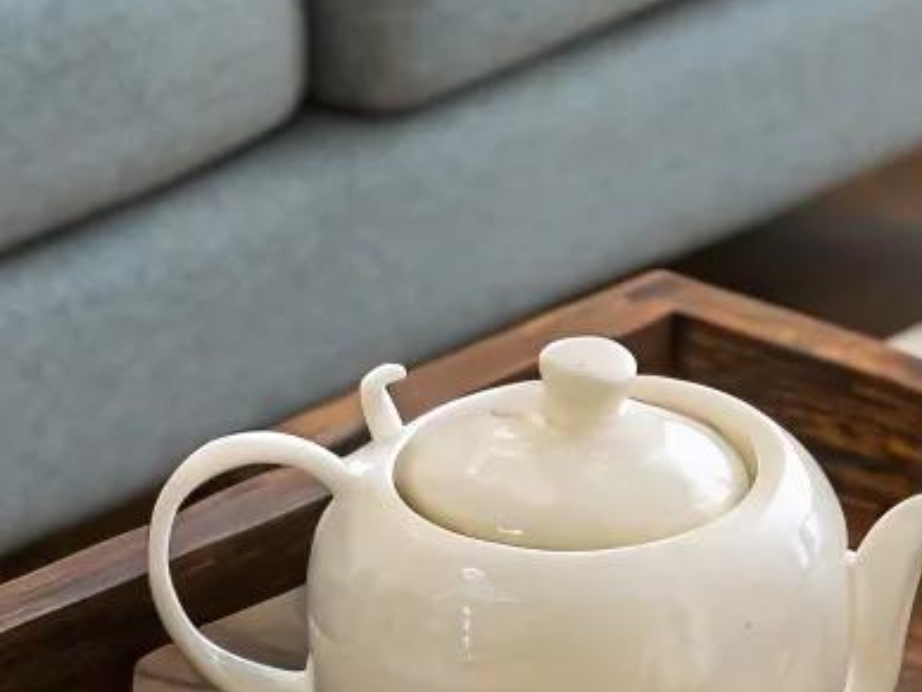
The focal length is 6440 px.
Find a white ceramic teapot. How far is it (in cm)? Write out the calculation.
Pixel: (573, 619)
Endpoints: (158, 605), (901, 626)
Span in the image = √((901 - 158)² + (626 - 605)²) = 743 px
True span ≈ 21.9 cm
Depth = focal length · true span / span in the image = 6440 · 21.9 / 743 = 189.8 cm
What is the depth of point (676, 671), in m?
1.876
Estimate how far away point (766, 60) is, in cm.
267.3
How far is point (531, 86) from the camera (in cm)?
258.1
